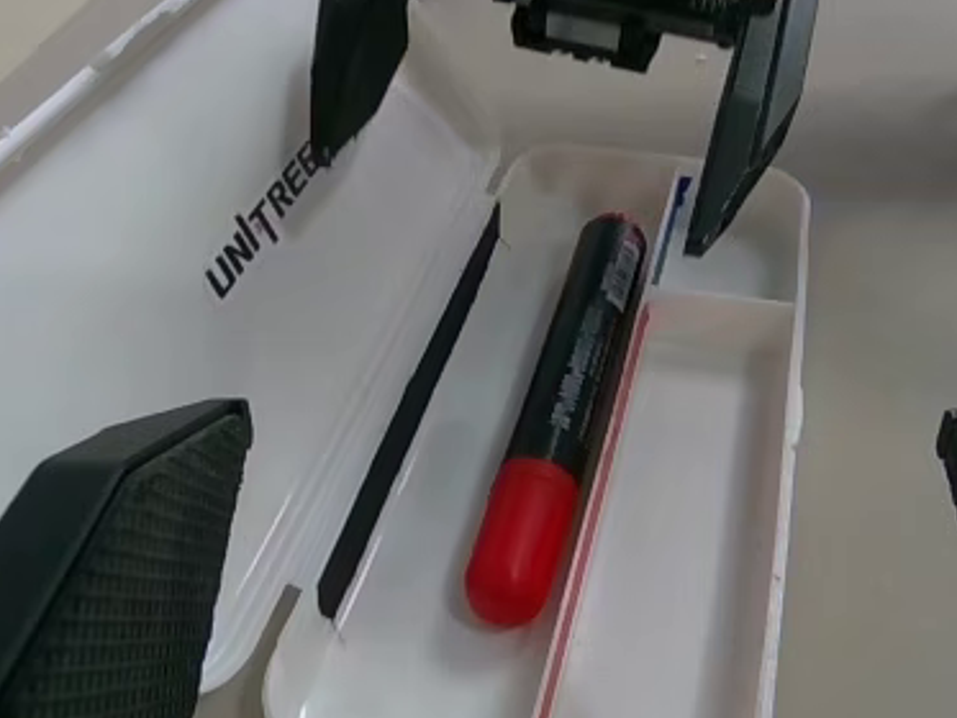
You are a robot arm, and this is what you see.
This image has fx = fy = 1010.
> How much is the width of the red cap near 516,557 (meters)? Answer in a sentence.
The real width of the red cap near 516,557 is roughly 0.017 m.
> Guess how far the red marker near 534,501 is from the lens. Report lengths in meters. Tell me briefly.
The depth of the red marker near 534,501 is 0.213 m.
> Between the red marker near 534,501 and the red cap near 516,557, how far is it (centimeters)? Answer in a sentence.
The segment joining the red cap near 516,557 and the red marker near 534,501 has a length of 1.5 cm.
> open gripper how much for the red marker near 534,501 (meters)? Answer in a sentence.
To fit around the red marker near 534,501, the fingers should spread 0.020 m.
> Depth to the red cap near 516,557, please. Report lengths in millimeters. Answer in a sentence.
The range from the camera to the red cap near 516,557 is 203 mm.
